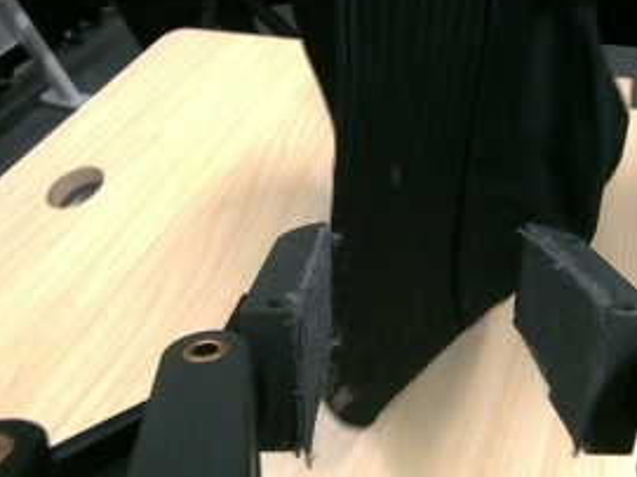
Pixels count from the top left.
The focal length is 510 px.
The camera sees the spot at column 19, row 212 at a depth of 17.8 in.
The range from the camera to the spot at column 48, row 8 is 80.0 in.
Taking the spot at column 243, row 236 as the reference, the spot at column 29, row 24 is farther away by 47.8 in.
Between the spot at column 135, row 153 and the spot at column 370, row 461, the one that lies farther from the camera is the spot at column 135, row 153.
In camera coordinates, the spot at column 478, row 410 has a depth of 10.6 in.
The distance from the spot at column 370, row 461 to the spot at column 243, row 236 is 7.3 in.
